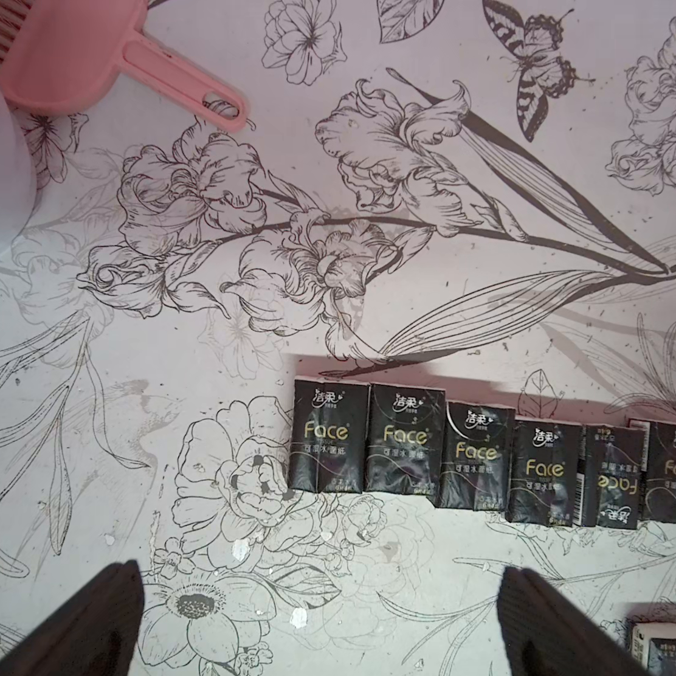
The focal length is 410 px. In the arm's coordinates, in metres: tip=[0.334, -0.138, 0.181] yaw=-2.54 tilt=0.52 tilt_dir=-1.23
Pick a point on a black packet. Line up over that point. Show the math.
Black packet: at (327, 444)
Where the gripper would land: (290, 459)
Error right in the image: about 0.022 m
Error up in the image: about 0.008 m
Image right, in the arm's axes = (cos(yaw), sin(yaw)) = (cos(-2.54), sin(-2.54)) = (-0.824, -0.566)
Image up, in the arm's axes = (-sin(yaw), cos(yaw)) = (0.566, -0.824)
Move = error right * image right + error up * image up = 0.022 * (-0.824, -0.566) + 0.008 * (0.566, -0.824) = (-0.014, -0.019) m
Goal = tip + move = (0.334, -0.138) + (-0.014, -0.019) = (0.320, -0.157) m
Distance to move = sqrt((-0.014)^2 + (-0.019)^2) = 0.024 m
Lined up to begin with (within 0.02 m)? 0.024 >= 0.02, so no
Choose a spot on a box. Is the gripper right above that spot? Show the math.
Box: at (478, 436)
Where the gripper would land: (290, 459)
Error right in the image: about 0.115 m
Error up in the image: about 0.011 m
Image right, in the arm's axes = (cos(yaw), sin(yaw)) = (cos(-2.54), sin(-2.54)) = (-0.824, -0.566)
Image up, in the arm's axes = (-sin(yaw), cos(yaw)) = (0.566, -0.824)
Move = error right * image right + error up * image up = 0.115 * (-0.824, -0.566) + 0.011 * (0.566, -0.824) = (-0.089, -0.074) m
Goal = tip + move = (0.334, -0.138) + (-0.089, -0.074) = (0.245, -0.212) m
Distance to move = sqrt((-0.089)^2 + (-0.074)^2) = 0.116 m
Lined up (within 0.02 m)? 0.116 >= 0.02, so no
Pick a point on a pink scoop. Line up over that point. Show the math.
Pink scoop: at (81, 41)
Where the gripper would land: (290, 459)
Error right in the image: about -0.122 m
Error up in the image: about 0.233 m
Image right, in the arm's axes = (cos(yaw), sin(yaw)) = (cos(-2.54), sin(-2.54)) = (-0.824, -0.566)
Image up, in the arm's axes = (-sin(yaw), cos(yaw)) = (0.566, -0.824)
Move = error right * image right + error up * image up = -0.122 * (-0.824, -0.566) + 0.233 * (0.566, -0.824) = (0.232, -0.123) m
Goal = tip + move = (0.334, -0.138) + (0.232, -0.123) = (0.566, -0.261) m
Distance to move = sqrt(0.232^2 + (-0.123)^2) = 0.263 m
Lined up to begin with (within 0.02 m)? 0.263 >= 0.02, so no
